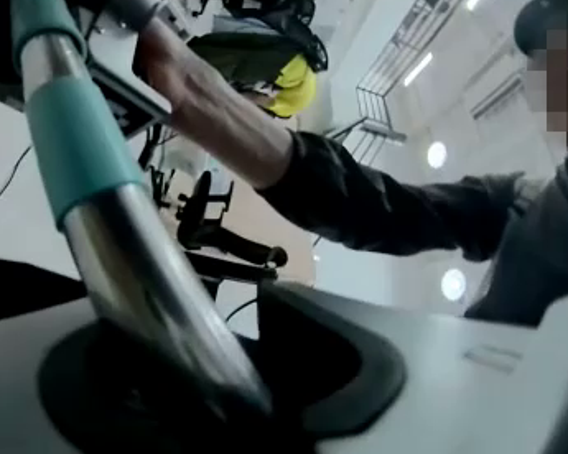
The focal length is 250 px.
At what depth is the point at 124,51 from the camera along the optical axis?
0.096 metres

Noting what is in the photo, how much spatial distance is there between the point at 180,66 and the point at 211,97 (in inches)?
1.33

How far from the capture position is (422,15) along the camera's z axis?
326.6cm

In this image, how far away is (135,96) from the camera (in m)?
0.108

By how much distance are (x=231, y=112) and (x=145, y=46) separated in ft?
0.270

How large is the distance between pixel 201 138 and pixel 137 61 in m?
0.076

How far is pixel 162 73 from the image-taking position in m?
0.132

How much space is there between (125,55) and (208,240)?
166.6 cm

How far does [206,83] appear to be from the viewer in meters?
0.159

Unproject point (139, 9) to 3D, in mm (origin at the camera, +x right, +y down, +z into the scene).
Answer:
(-81, -131, 95)

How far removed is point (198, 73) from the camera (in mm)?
153

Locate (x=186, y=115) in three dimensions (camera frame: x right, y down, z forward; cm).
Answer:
(-6.8, -8.0, 15.6)

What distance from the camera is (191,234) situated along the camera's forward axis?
1634mm

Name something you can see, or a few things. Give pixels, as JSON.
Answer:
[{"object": "handle", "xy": [78, 163]}]

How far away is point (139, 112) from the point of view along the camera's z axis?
0.392ft
